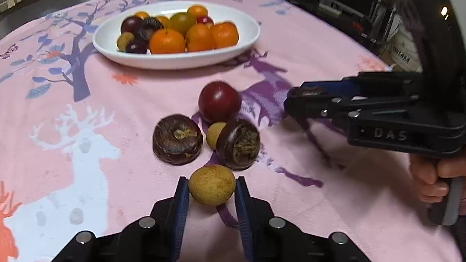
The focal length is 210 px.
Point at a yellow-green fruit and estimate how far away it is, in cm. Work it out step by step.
Position in the image: (212, 183)
Opposite edges: (212, 165), (212, 205)
Size in the image = 205 - 165 = 40 px
Actual size ≈ 2.6 cm
Distance from the camera = focal length · actual size / size in the image = 210 · 2.6 / 40 = 13.7 cm
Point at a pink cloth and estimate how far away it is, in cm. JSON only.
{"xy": [84, 169], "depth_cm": 15.1}
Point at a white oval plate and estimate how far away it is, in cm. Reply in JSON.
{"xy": [105, 37], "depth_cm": 27.1}
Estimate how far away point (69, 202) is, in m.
0.130
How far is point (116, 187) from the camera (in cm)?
14.6
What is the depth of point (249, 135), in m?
0.148
